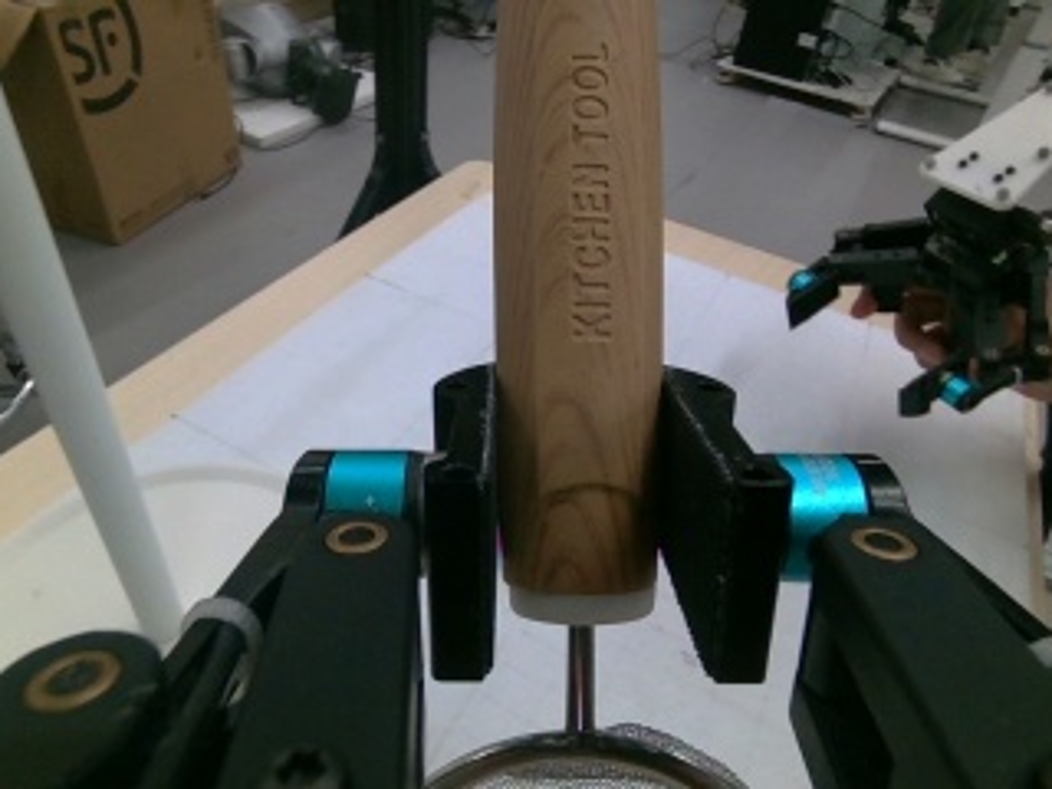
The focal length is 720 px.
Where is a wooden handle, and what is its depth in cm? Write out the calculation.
Pixel: (580, 215)
Edges: (498, 312), (662, 312)
Size in pixels = 662 − 498 = 164 px
Real size ≈ 2.3 cm
Depth = focal length × real size / size in pixels = 720 × 2.3 / 164 = 10.1 cm
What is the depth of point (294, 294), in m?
0.565
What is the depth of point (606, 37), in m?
0.093
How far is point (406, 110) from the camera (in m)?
1.381
